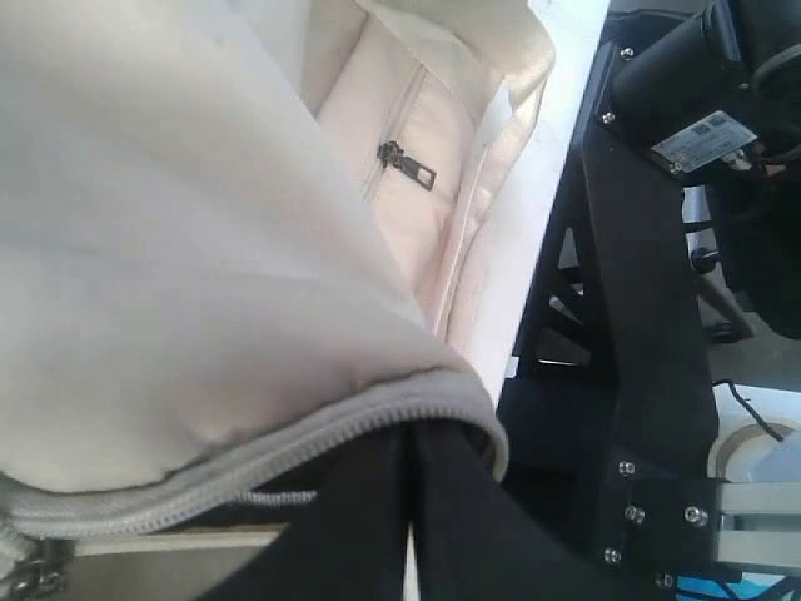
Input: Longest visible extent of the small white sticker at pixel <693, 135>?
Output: Approx. 6.5 centimeters
